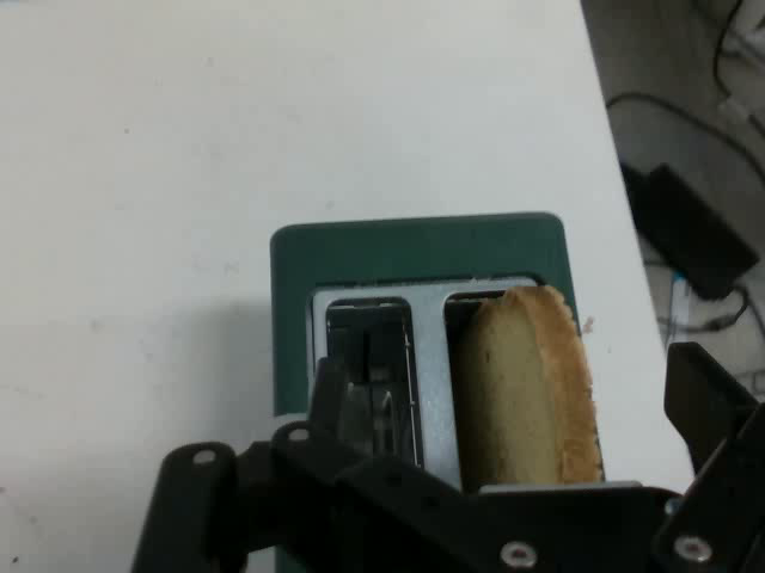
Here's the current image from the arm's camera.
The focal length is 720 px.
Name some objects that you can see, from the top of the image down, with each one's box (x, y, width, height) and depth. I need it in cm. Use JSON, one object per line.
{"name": "black power adapter", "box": [622, 162, 137, 138], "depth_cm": 113.1}
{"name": "bread slice", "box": [452, 286, 150, 206], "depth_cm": 26.1}

